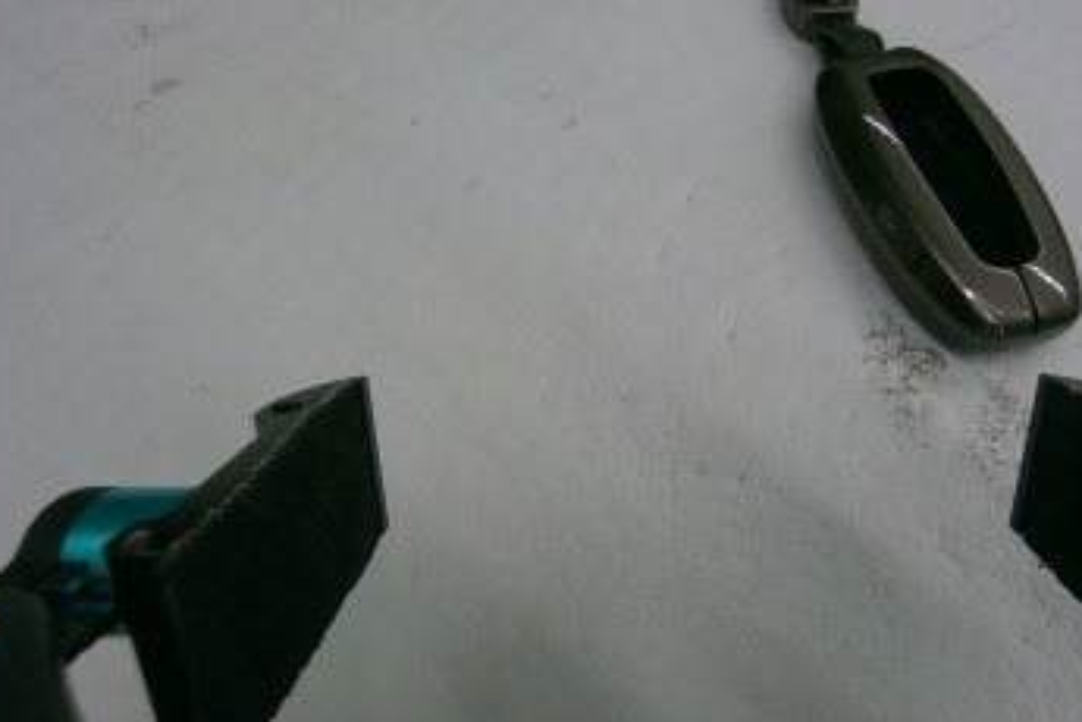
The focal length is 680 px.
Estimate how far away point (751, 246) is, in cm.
16.2
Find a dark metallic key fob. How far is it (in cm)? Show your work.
Position in the image: (948, 208)
Edges: (848, 202), (1003, 125)
Size in the image = √((1003 − 848)² + (202 − 125)²) = 173 px
Real size ≈ 3.9 cm
Distance = focal length × real size / size in the image = 680 × 3.9 / 173 = 15.3 cm
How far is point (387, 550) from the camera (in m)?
0.13
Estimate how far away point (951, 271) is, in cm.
13.7
